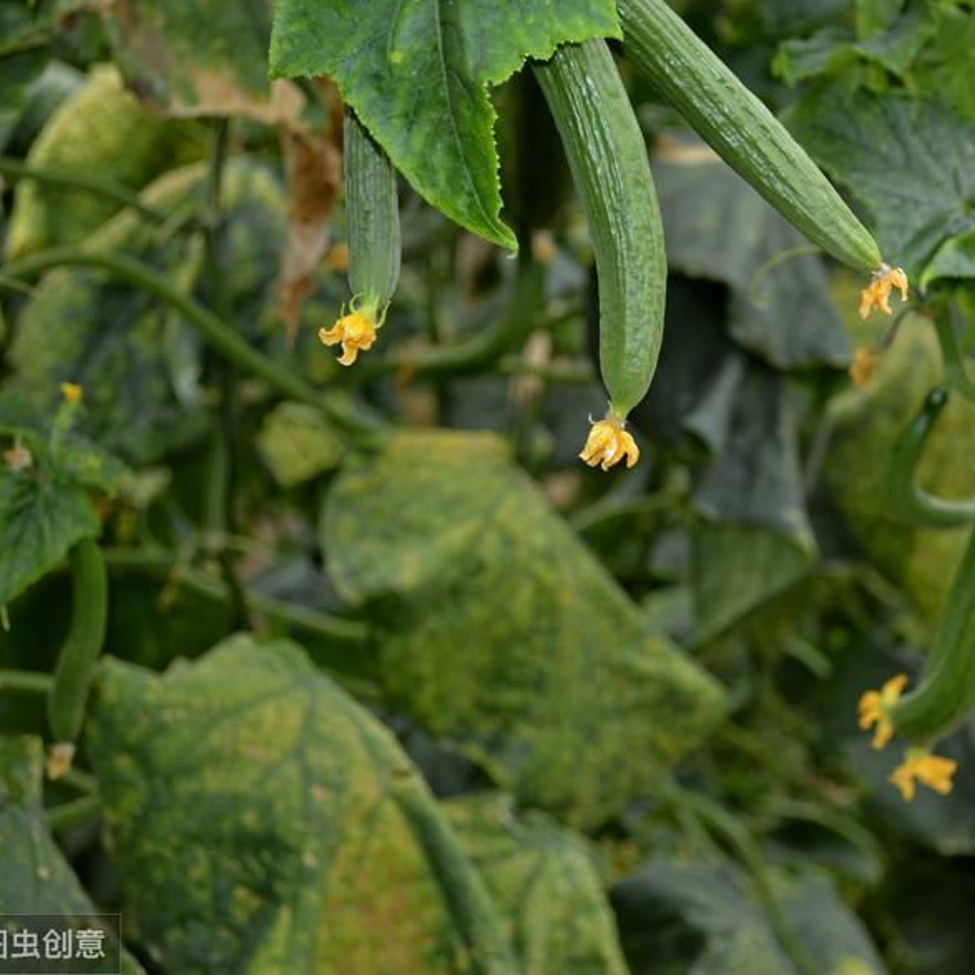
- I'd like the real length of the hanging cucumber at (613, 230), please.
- About 135 mm
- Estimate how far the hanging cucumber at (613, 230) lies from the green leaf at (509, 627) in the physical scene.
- About 518 mm
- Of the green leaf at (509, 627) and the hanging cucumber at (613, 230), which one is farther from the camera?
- The green leaf
